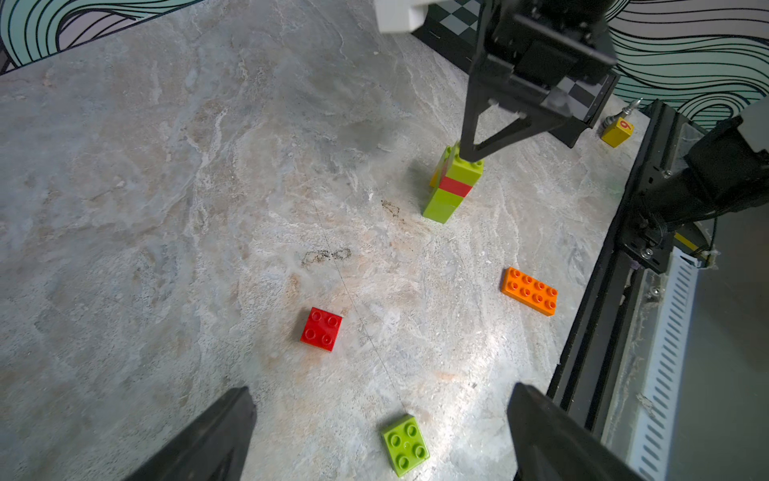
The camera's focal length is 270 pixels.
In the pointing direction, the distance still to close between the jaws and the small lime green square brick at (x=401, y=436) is 81 millimeters.
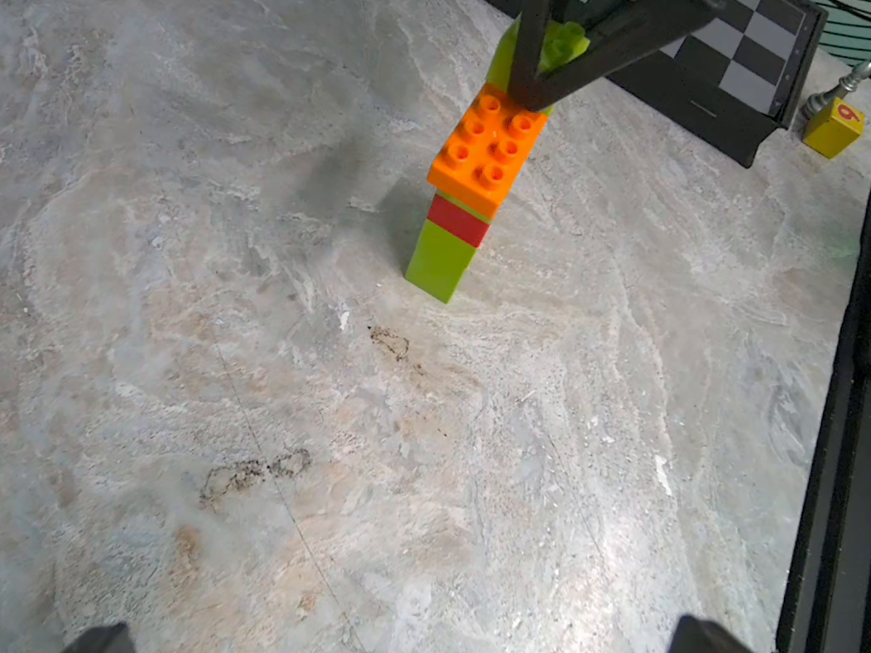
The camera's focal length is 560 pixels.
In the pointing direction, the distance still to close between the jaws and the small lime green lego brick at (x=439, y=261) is 235 millimeters.
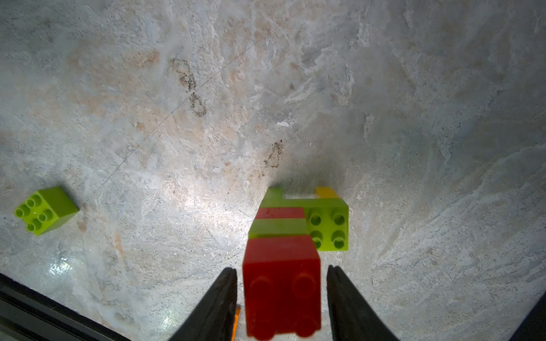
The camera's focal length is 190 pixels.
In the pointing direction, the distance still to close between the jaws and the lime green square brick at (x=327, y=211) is 45 millimeters.
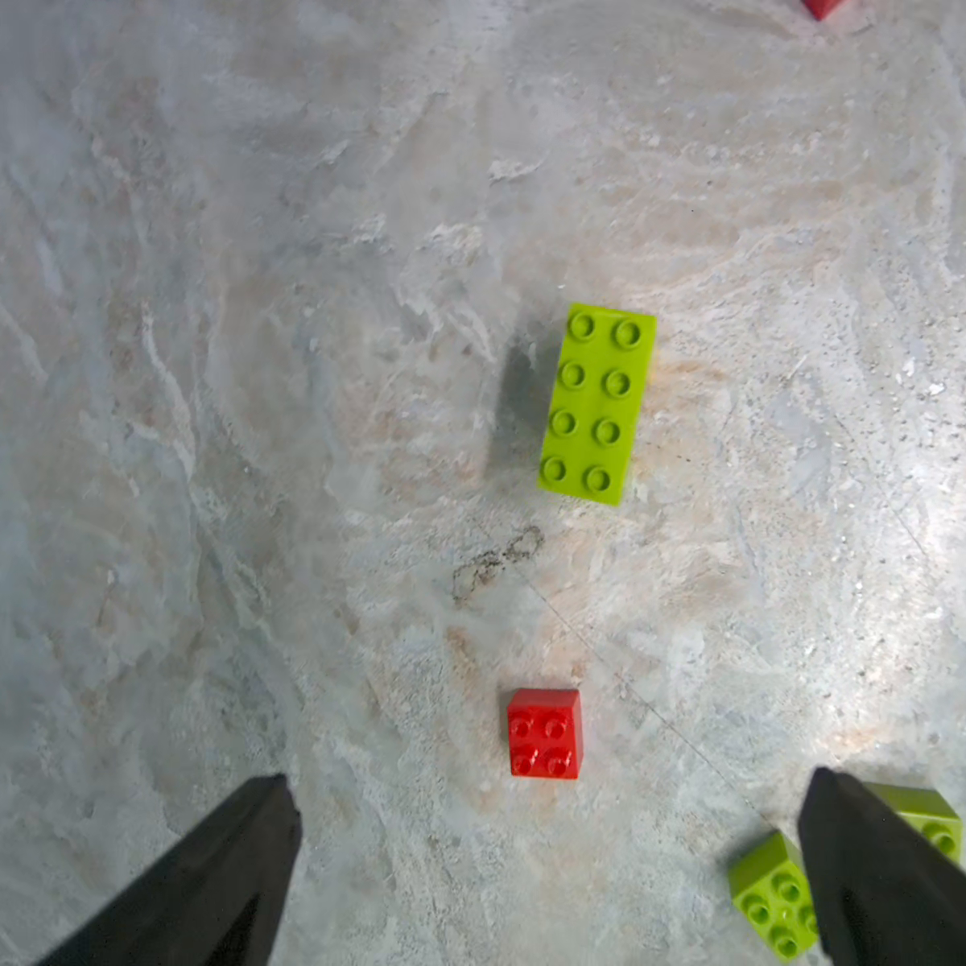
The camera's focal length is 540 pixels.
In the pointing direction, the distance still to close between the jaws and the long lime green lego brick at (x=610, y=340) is 131 millimeters.
